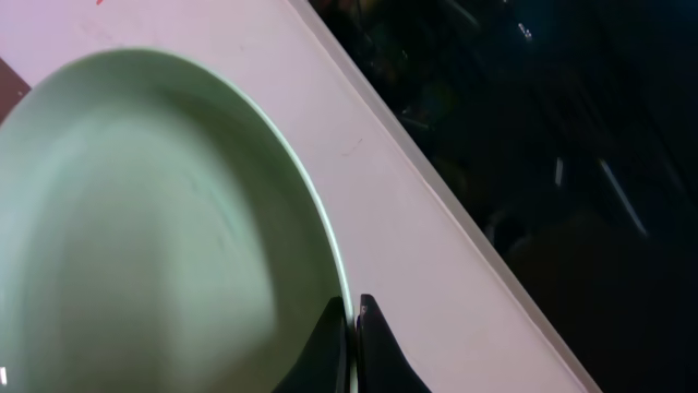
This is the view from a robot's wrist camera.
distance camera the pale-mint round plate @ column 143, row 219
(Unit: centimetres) Maybe 12.7 cm.
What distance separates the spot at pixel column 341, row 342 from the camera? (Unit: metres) Around 0.070 m.
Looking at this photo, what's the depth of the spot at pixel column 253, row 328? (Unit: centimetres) It's 11.9 cm away.
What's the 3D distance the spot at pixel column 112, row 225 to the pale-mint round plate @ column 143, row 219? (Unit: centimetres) Somewhere around 1.4 cm.
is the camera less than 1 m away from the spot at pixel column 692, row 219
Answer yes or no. Yes.
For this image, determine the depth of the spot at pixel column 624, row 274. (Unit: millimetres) Close to 603 mm.
